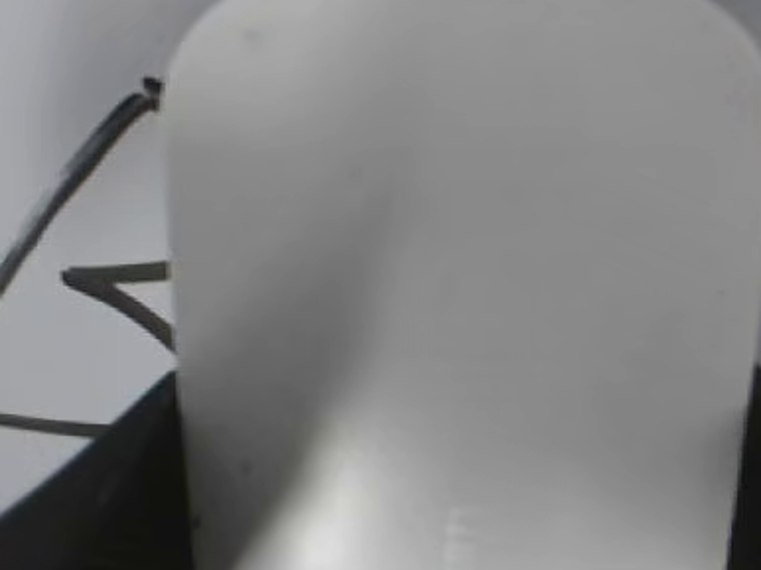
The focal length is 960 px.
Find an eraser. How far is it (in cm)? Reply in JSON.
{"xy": [466, 322], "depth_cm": 9.8}
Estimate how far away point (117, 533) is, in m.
0.086
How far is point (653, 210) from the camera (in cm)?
9.5
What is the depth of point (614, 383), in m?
0.100
